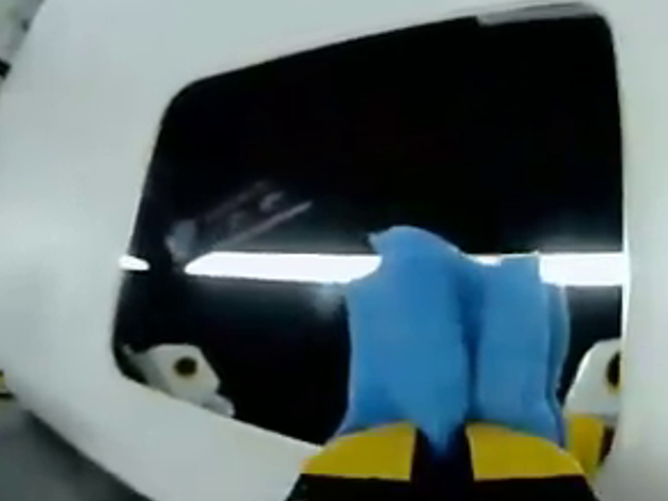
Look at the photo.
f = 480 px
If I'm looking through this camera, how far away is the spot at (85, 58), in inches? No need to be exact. Approx. 16 in
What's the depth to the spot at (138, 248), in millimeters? Approx. 242 mm
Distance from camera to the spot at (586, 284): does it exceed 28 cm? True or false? False
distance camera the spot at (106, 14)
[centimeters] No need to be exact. Approx. 42 cm
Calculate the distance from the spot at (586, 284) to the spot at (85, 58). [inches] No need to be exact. Approx. 19 in
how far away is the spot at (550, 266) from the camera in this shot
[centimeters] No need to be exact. Approx. 13 cm
